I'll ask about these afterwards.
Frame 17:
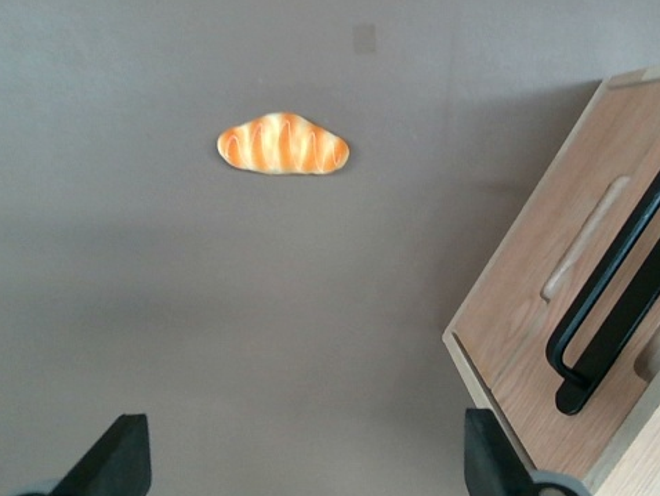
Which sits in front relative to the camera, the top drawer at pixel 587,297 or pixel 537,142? The top drawer at pixel 587,297, it seems.
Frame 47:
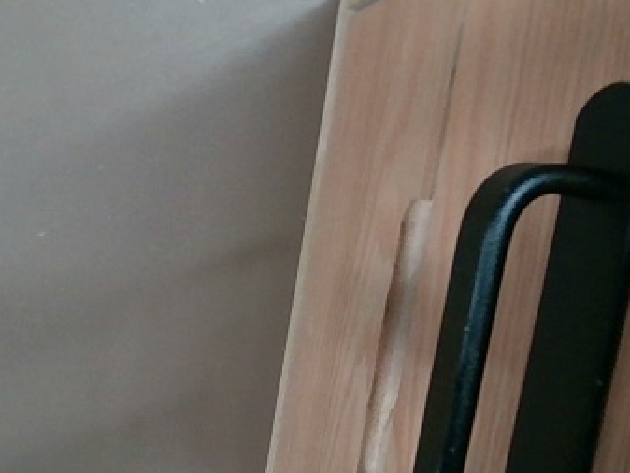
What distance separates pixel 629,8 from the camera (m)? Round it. Depth: 0.18 m.
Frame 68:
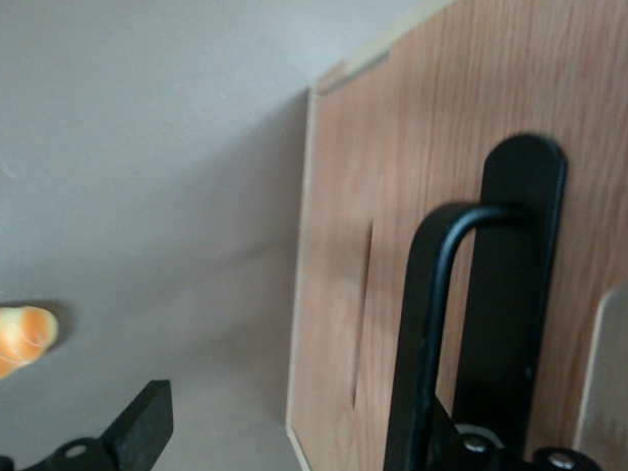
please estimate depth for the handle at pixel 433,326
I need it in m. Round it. It's 0.11 m away.
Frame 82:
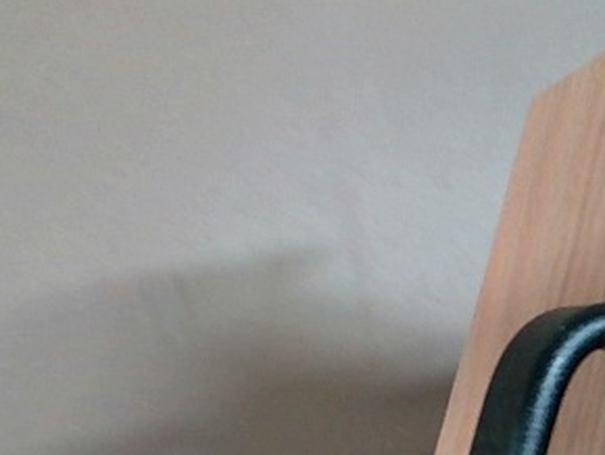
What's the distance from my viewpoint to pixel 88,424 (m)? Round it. Close to 0.35 m.
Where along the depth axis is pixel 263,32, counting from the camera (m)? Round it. Looks like 0.40 m.
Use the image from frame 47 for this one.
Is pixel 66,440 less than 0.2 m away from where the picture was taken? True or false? False
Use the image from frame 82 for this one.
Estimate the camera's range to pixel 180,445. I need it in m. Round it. I'd say 0.35 m.
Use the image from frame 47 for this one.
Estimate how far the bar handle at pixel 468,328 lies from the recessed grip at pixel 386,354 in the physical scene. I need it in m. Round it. roughly 0.11 m
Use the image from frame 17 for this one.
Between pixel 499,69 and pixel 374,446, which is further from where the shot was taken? The more distant is pixel 374,446.
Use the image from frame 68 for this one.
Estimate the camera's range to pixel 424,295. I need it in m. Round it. It's about 0.11 m away.
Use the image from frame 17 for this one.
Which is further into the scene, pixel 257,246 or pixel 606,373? My answer is pixel 257,246.
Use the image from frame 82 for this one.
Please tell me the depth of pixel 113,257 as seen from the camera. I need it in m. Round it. Close to 0.36 m.
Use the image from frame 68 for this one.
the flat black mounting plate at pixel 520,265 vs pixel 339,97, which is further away Farther: pixel 339,97
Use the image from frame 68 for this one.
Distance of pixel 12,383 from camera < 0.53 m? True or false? True
